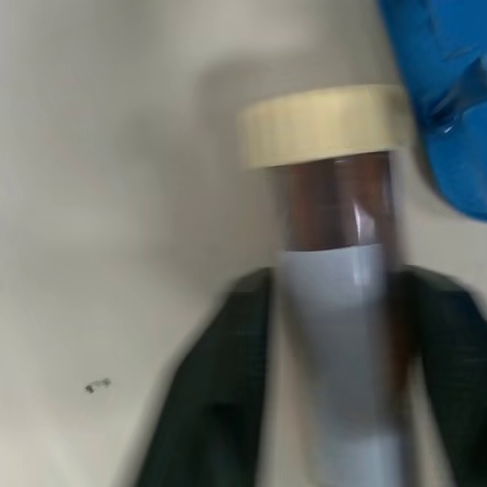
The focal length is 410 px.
The depth at the pale cap located at column 322, row 124 is 0.076 metres.
From the image, the width of the pale cap located at column 322, row 124 is estimated at 0.013 metres.
The real-world length of the pale cap located at column 322, row 124 comes to approximately 0.036 metres.
Taking depth into account, the pale cap located at column 322, row 124 and the dark red test tube located at column 337, row 274 are 0.030 metres apart.
